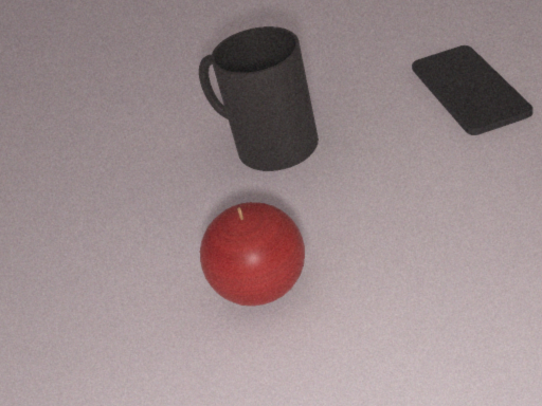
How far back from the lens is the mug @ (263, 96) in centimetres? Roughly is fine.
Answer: Roughly 71 cm
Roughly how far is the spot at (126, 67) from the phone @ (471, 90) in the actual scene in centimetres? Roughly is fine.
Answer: Roughly 43 cm
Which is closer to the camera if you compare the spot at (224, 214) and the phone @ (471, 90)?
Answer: The spot at (224, 214)
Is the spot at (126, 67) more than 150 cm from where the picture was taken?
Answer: No
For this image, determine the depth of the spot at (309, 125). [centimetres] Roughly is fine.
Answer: Roughly 75 cm
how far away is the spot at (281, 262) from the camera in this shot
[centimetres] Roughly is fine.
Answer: Roughly 59 cm
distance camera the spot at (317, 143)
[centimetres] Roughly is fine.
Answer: Roughly 78 cm
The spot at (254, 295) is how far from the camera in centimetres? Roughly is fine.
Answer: Roughly 60 cm
